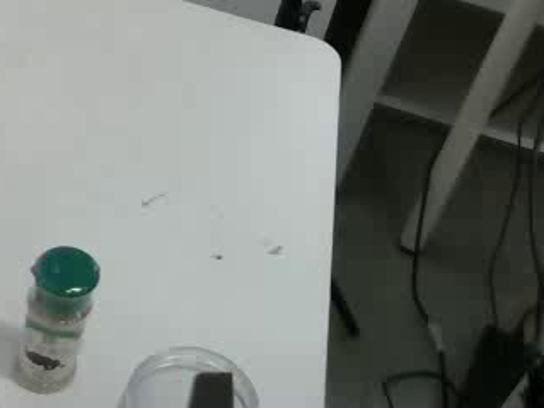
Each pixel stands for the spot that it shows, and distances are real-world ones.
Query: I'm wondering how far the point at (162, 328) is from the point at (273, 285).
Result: 96 millimeters
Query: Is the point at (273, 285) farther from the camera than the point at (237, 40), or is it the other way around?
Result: The point at (237, 40)
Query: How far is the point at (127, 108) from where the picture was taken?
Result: 851 millimeters
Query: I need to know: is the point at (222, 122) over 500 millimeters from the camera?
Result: Yes
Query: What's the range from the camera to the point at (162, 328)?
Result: 708 millimeters
